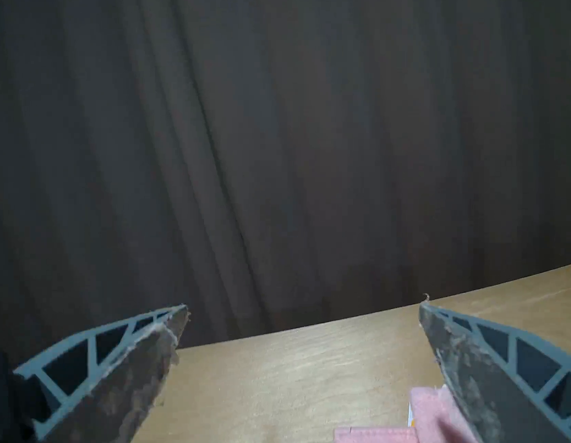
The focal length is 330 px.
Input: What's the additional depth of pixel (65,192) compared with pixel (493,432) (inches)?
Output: 34.1 inches
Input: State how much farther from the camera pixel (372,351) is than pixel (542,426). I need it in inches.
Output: 10.7 inches
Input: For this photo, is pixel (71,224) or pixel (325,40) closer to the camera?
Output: pixel (325,40)
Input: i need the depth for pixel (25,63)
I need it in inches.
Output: 33.2 inches
